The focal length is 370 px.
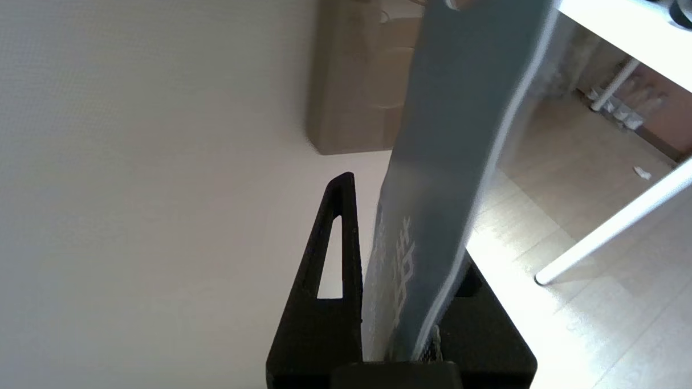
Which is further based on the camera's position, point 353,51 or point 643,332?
point 643,332

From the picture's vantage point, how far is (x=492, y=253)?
49.79 inches

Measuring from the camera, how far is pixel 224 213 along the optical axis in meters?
0.279

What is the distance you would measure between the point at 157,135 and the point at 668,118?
2214 millimetres

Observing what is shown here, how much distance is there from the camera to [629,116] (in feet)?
5.913

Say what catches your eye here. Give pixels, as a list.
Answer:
- sign (461, 134)

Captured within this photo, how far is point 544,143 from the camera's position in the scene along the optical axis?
166.8 cm

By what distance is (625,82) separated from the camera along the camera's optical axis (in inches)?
68.88

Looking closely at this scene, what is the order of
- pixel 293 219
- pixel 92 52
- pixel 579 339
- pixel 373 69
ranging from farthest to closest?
pixel 579 339, pixel 293 219, pixel 373 69, pixel 92 52

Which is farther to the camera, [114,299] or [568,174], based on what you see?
[568,174]

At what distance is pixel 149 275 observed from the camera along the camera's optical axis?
31.7 centimetres

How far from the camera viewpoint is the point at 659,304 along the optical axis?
1.247 meters

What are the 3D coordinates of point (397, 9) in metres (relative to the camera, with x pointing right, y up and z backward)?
(0.025, 0.090, -0.182)

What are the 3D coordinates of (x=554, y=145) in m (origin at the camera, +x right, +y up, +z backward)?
(0.933, 0.219, -1.668)

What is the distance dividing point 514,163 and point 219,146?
5.065 feet

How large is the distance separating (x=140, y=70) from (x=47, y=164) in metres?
0.085

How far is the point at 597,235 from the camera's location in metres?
1.003

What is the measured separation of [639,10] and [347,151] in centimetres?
92.5
